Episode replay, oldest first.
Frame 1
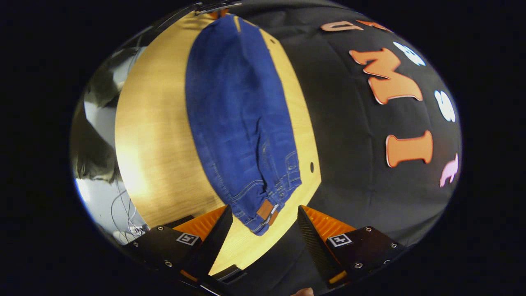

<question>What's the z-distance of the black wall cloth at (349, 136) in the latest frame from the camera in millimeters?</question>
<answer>517mm</answer>
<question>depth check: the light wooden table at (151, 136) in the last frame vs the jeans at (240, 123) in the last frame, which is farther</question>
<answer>The jeans</answer>
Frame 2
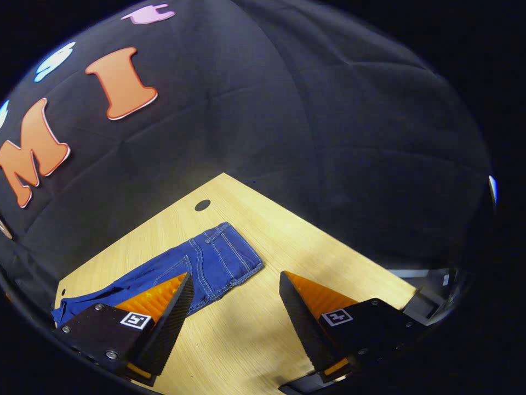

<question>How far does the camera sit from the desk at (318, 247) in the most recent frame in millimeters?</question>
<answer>268mm</answer>
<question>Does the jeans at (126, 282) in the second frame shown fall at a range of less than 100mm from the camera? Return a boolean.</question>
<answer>False</answer>
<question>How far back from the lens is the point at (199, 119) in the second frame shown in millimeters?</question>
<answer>468mm</answer>
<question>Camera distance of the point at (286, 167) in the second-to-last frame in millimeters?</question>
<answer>348mm</answer>
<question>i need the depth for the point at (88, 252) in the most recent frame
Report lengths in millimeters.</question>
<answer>385mm</answer>
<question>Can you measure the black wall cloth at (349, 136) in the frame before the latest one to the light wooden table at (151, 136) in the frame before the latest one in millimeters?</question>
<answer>673mm</answer>
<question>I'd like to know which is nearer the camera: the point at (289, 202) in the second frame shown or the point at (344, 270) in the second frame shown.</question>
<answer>The point at (344, 270) in the second frame shown</answer>
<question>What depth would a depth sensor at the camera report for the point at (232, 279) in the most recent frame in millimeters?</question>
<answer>242mm</answer>
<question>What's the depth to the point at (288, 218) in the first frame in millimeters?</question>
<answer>330mm</answer>
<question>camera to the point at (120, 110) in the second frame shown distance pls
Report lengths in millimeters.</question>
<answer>298mm</answer>
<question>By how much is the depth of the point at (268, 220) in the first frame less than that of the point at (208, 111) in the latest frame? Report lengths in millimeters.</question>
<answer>237mm</answer>
